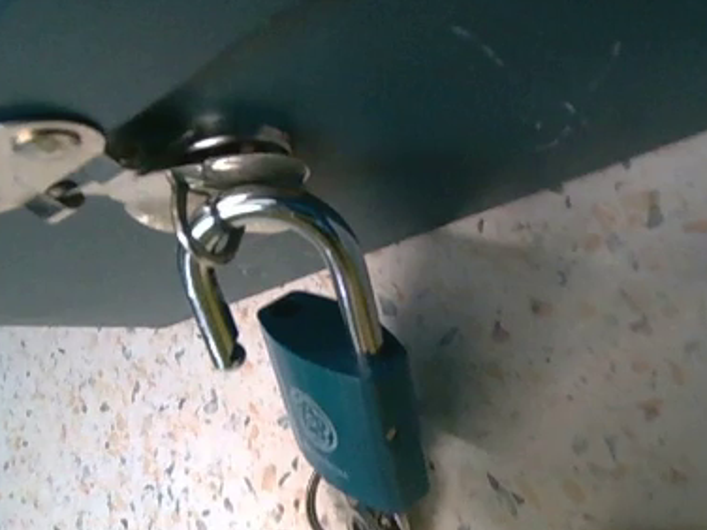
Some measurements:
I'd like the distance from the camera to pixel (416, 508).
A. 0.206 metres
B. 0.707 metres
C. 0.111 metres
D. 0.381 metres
C
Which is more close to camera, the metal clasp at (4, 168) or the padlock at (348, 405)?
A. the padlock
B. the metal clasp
B
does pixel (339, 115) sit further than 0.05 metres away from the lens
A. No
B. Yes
B
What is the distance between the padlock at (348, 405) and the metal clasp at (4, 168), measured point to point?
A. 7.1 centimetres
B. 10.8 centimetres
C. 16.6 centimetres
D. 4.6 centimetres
D
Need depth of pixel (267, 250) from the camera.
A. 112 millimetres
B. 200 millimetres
A
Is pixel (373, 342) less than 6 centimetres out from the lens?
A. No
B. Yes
A
